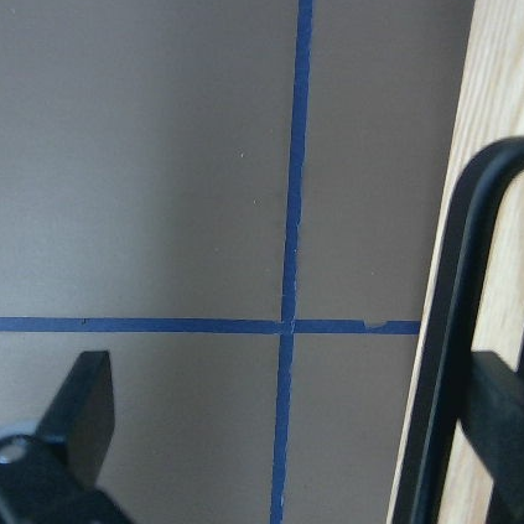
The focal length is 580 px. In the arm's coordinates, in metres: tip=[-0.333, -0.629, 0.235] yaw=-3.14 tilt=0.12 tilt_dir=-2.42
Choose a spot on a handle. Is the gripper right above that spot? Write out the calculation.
Handle: pixel (455, 302)
Spot straight below the gripper: (237, 240)
Offset right in the picture ≈ 0.036 m
Offset up in the picture ≈ 0.024 m (as if seen from straight overhead; perspective puts the point's pixel below the landing spot)
Picture right, in the arm's axes = (cos(yaw), sin(yaw)) = (cos(-3.14), sin(-3.14)) = (-1.000, -0.002)
Picture up, in the arm's axes = (-sin(yaw), cos(yaw)) = (0.002, -1.000)
Move = offset right × picture right + offset up × picture up = 0.036 × (-1.000, -0.002) + 0.024 × (0.002, -1.000) = (-0.036, -0.024) m
Target = tip + move = (-0.333, -0.629) + (-0.036, -0.024) = (-0.369, -0.653) m
Distance to move = √((-0.036)² + (-0.024)²) = 0.043 m
Lined up (within 0.02 m)? 0.043 ≥ 0.02, so no
